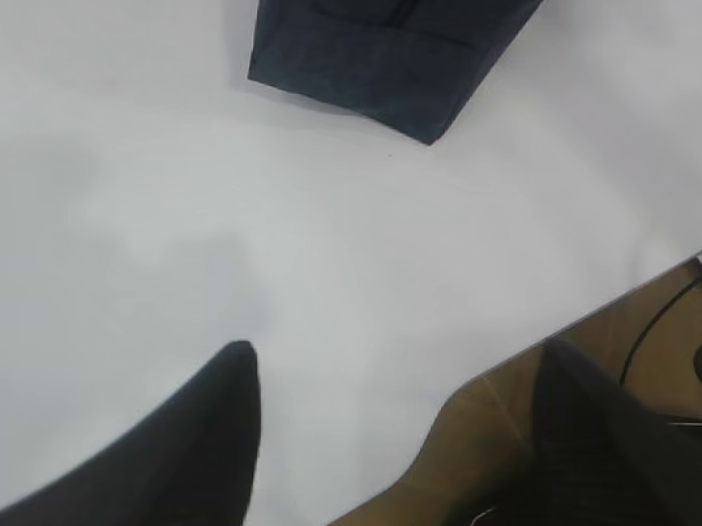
The bag @ [386, 21] appears at a camera distance of 30.6 centimeters.
Measured in the wrist cam image, the bag @ [386, 21]'s vertical distance from the end effector's aim line is 4.9 centimeters up.
